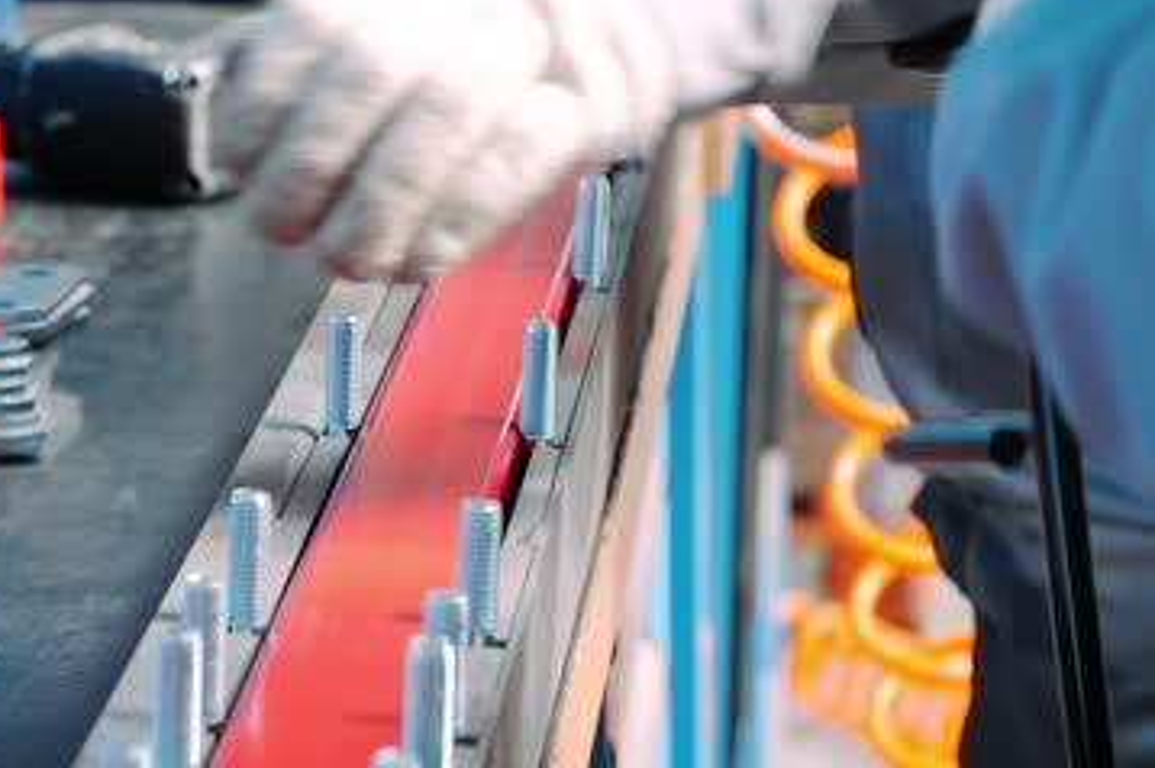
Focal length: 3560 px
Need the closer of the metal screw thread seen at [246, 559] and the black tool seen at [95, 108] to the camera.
The metal screw thread.
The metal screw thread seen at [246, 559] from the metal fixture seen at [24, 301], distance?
29.6 centimeters.
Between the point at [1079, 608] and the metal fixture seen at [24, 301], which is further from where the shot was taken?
The metal fixture seen at [24, 301].
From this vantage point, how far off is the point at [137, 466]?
136.8 centimeters.
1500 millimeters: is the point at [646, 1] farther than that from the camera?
No.
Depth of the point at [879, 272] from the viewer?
147.8 centimeters.
